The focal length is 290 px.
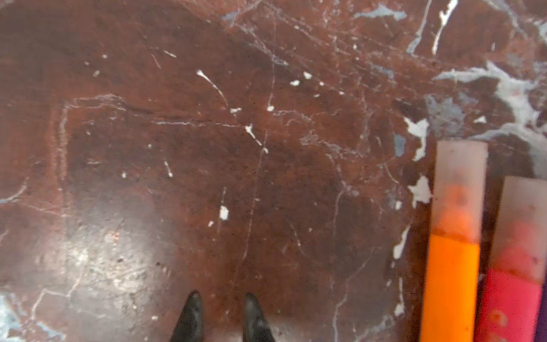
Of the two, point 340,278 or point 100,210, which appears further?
point 340,278

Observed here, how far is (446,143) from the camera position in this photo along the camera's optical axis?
13.1cm

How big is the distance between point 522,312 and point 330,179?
81 millimetres

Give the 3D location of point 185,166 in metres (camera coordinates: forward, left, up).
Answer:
(0.116, 0.037, 0.002)

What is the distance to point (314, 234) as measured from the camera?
12.9 centimetres

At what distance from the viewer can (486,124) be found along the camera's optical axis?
14.2cm

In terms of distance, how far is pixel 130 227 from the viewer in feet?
0.370

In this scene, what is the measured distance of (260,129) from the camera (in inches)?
4.79

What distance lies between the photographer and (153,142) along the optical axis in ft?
0.370

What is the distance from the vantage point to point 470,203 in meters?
0.128

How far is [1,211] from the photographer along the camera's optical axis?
4.00 inches

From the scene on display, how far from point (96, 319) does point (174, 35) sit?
0.114m

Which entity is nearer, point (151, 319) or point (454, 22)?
point (151, 319)

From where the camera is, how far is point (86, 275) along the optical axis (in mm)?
110

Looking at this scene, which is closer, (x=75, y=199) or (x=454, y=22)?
(x=75, y=199)

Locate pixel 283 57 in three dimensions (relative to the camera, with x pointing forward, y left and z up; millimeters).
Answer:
(122, -4, 46)

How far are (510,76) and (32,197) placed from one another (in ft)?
0.682

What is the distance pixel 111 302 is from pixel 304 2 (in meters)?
0.143

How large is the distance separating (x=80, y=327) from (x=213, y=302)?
55 mm

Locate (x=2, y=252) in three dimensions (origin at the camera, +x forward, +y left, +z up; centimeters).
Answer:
(10.3, 11.0, -3.2)

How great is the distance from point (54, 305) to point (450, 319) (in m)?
0.154
